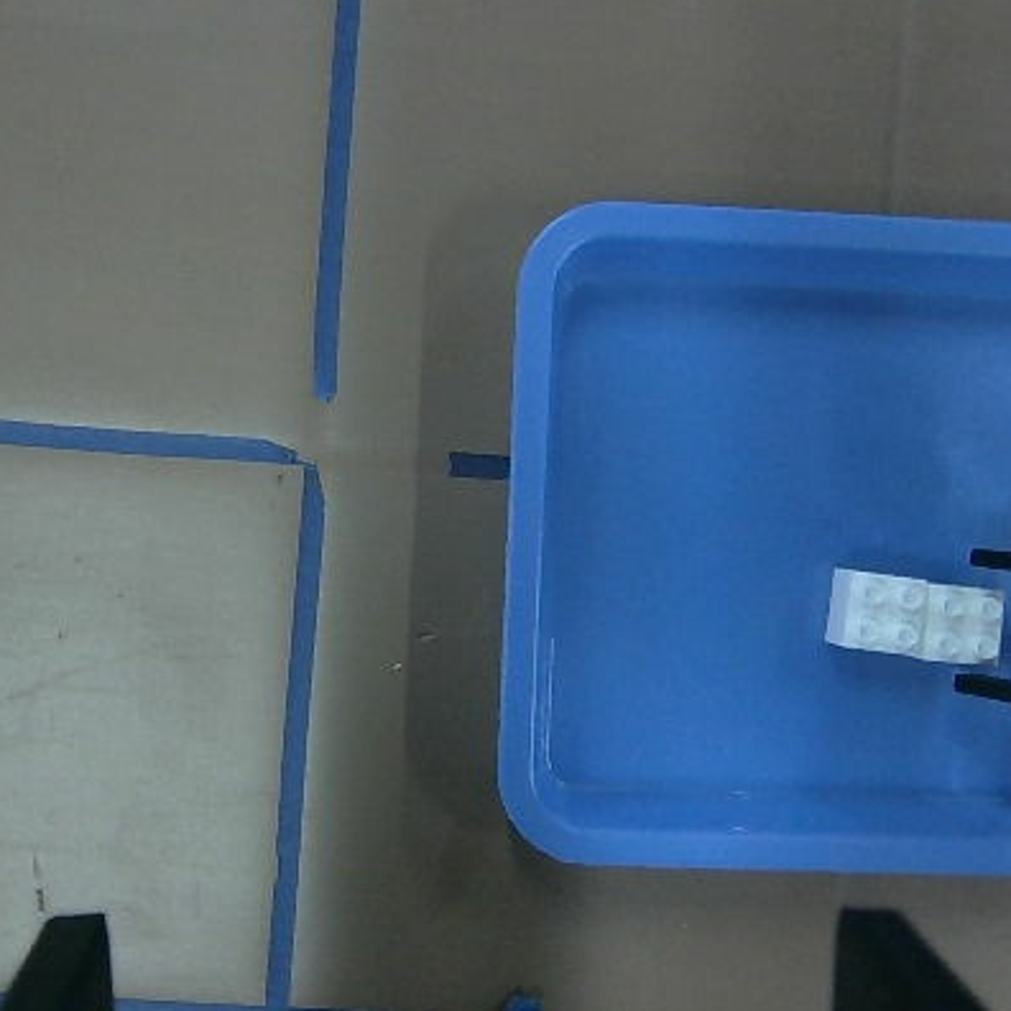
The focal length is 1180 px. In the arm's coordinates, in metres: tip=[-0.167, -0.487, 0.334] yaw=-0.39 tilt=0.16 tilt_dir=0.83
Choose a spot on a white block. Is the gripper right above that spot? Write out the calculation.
White block: at (905, 616)
Spot straight below the gripper: (381, 661)
Offset right in the image ≈ 0.217 m
Offset up in the image ≈ 0.016 m
Image right, in the arm's axes = (cos(yaw), sin(yaw)) = (cos(-0.39), sin(-0.39)) = (0.925, -0.380)
Image up, in the arm's axes = (-sin(yaw), cos(yaw)) = (0.380, 0.925)
Move = offset right · image right + offset up · image up = 0.217 · (0.925, -0.380) + 0.016 · (0.380, 0.925) = (0.207, -0.068) m
Target = tip + move = (-0.167, -0.487) + (0.207, -0.068) = (0.040, -0.555) m
Distance to move = √(0.207² + (-0.068)²) = 0.218 m
Lined up (within 0.02 m)? 0.218 ≥ 0.02, so no
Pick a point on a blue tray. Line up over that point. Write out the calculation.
Blue tray: at (769, 399)
Spot straight below the gripper: (381, 661)
Offset right in the image ≈ 0.170 m
Offset up in the image ≈ 0.110 m
Image right, in the arm's axes = (cos(yaw), sin(yaw)) = (cos(-0.39), sin(-0.39)) = (0.925, -0.380)
Image up, in the arm's axes = (-sin(yaw), cos(yaw)) = (0.380, 0.925)
Move = offset right · image right + offset up · image up = 0.170 · (0.925, -0.380) + 0.110 · (0.380, 0.925) = (0.199, 0.037) m
Target = tip + move = (-0.167, -0.487) + (0.199, 0.037) = (0.032, -0.450) m
Distance to move = √(0.199² + 0.037²) = 0.202 m
Lined up before the move (within 0.02 m)? 0.202 ≥ 0.02, so no
